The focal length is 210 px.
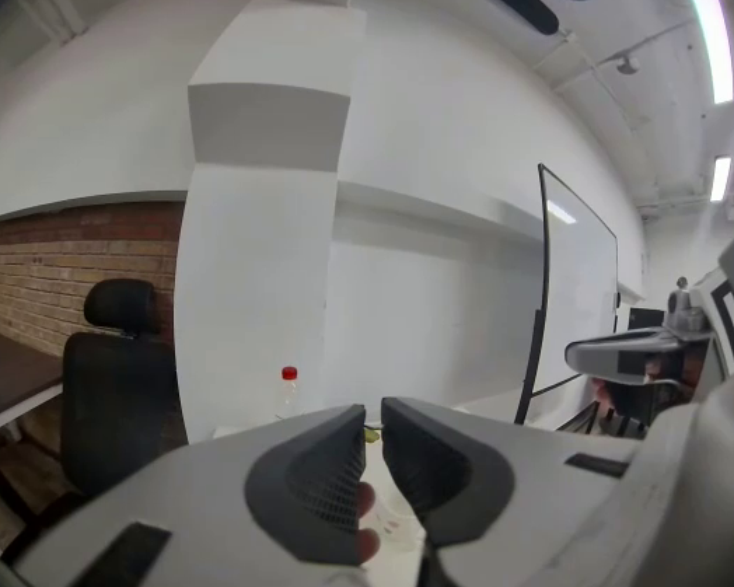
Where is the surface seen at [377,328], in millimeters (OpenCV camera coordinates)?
(38, 126, 750)

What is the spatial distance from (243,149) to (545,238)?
3.168ft

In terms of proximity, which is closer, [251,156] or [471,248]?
[251,156]

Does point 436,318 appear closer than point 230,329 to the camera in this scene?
No

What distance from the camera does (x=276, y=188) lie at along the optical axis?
478mm

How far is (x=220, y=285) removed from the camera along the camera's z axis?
0.447m

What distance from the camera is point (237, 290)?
1.507ft

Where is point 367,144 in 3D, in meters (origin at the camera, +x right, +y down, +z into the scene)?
(0.005, -0.452, 0.571)

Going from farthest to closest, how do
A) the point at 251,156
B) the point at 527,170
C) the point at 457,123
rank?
1. the point at 527,170
2. the point at 457,123
3. the point at 251,156

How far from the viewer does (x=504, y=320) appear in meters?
0.954

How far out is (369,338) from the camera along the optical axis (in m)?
0.742

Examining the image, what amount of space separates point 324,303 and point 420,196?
44.4 centimetres

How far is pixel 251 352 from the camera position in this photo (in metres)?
0.471

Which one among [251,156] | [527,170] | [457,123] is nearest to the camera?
[251,156]

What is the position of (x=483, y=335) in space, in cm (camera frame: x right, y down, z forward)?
(54.8, 19.3, 91.1)

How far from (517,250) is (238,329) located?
1256mm

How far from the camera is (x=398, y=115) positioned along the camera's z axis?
601 mm

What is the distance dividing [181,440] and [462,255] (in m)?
1.323

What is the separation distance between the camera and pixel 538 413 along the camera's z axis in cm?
116.1

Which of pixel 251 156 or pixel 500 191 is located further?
pixel 500 191

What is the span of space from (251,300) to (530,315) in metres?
1.324

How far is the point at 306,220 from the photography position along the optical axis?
504 millimetres

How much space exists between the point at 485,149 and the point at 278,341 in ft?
3.411
